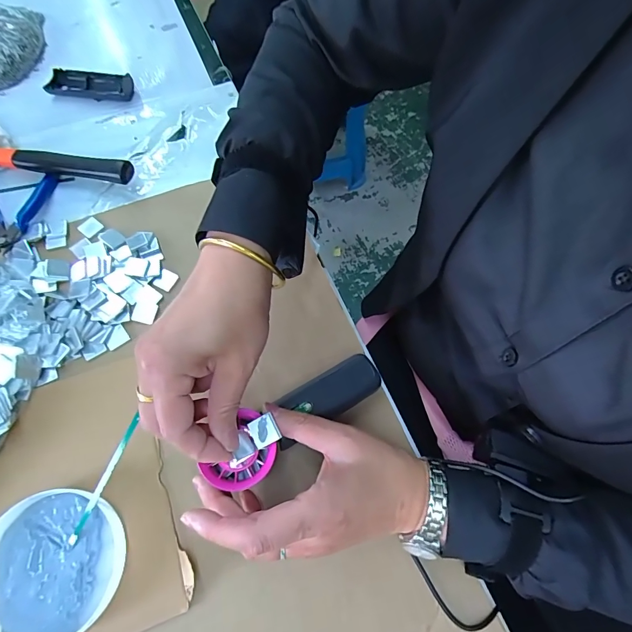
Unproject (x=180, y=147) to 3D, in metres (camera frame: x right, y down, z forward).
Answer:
(-0.165, -0.206, 0.465)

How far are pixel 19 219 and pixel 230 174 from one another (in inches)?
11.45

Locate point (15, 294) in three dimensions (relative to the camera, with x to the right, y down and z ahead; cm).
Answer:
(-26.8, -1.9, 34.0)

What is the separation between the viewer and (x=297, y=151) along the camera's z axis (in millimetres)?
272

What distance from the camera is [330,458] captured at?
0.271 m

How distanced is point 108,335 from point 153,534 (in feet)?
0.582

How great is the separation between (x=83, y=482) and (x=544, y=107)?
40.0cm

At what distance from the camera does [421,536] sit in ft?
0.883

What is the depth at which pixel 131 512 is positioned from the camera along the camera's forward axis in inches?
11.92

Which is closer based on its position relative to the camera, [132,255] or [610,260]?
[610,260]

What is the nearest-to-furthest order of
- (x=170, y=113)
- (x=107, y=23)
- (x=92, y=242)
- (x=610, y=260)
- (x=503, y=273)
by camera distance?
(x=610, y=260)
(x=503, y=273)
(x=92, y=242)
(x=170, y=113)
(x=107, y=23)

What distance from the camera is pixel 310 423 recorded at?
0.919ft

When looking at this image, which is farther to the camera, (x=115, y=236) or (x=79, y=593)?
(x=115, y=236)

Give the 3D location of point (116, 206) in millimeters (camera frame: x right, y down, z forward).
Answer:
(-222, -122, 425)

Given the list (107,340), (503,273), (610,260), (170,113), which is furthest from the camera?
(170,113)

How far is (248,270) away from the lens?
9.40 inches

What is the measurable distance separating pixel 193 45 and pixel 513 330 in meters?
0.584

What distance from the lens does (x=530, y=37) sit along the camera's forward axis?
17.4 centimetres

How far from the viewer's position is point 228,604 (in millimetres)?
286

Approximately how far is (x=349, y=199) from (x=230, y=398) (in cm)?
121.2

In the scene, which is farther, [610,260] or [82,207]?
[82,207]

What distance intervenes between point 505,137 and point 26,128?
0.543 metres

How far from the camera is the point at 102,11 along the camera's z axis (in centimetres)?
59.7
